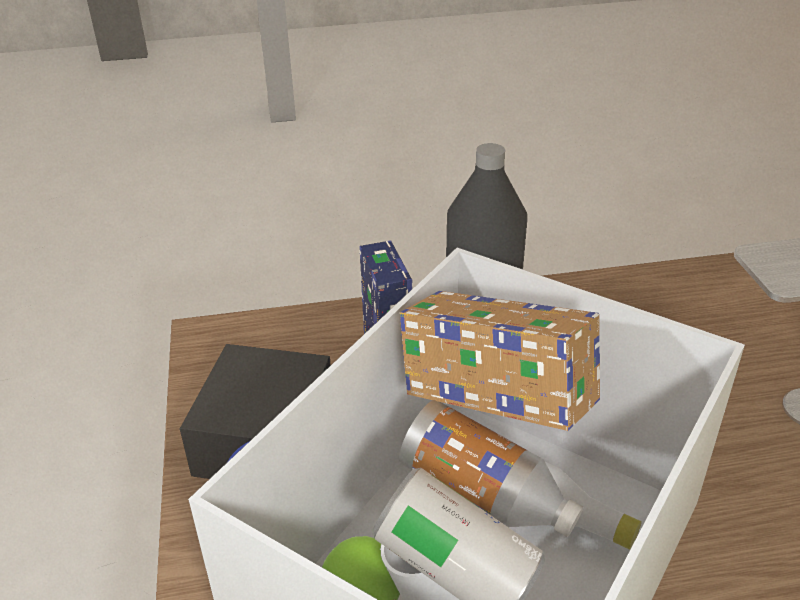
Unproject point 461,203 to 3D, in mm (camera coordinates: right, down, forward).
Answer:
(66, -103, 905)

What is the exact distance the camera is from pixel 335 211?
8.463 feet

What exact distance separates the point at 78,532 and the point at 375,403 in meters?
1.057

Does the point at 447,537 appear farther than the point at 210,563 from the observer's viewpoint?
No

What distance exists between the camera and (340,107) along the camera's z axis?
10.422 ft

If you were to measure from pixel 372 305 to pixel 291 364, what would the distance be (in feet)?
0.377

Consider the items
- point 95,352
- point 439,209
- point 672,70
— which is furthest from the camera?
point 672,70

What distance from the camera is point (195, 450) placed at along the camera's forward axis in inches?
35.85

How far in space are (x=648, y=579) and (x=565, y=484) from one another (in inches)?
5.93

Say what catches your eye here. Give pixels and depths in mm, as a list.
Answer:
- bottle (487,469): 742 mm
- box (503,357): 736 mm

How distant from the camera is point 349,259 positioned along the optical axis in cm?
237.2

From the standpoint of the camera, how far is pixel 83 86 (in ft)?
11.057

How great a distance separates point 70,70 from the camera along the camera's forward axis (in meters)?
3.505

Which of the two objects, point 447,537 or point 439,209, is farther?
point 439,209

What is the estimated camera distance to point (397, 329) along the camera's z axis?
0.829 m

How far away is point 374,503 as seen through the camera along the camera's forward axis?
2.961 ft

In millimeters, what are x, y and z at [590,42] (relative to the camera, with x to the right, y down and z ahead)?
(824, -1114, 3670)

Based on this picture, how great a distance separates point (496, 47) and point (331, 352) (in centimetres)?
283.0
